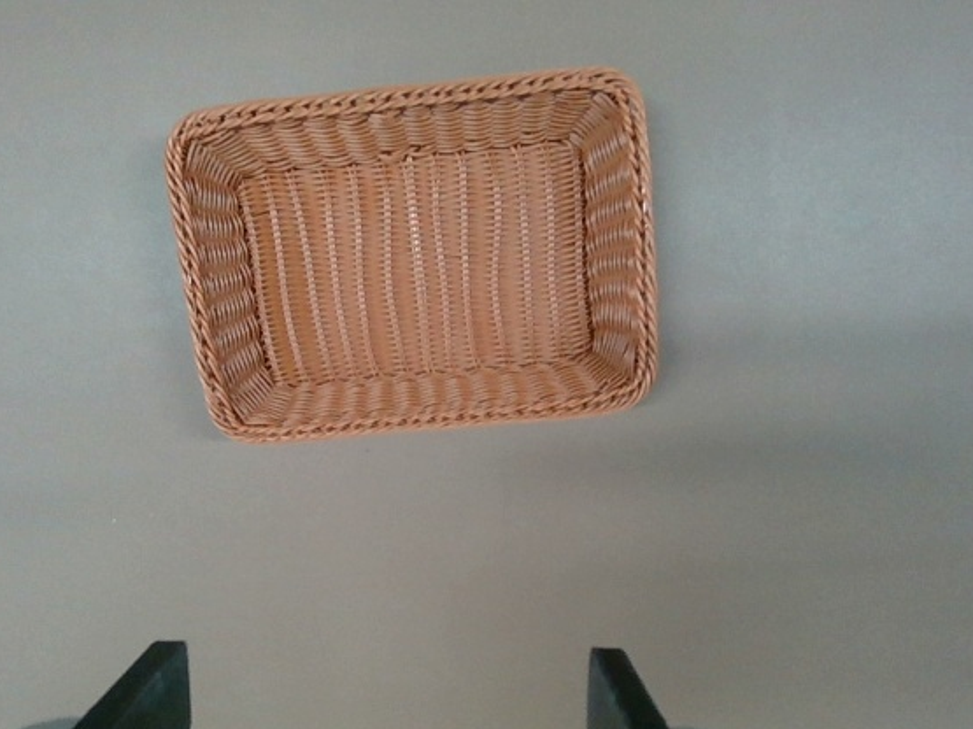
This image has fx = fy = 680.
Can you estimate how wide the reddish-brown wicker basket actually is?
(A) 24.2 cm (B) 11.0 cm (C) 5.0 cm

(A) 24.2 cm

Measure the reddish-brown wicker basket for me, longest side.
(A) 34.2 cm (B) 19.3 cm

(A) 34.2 cm

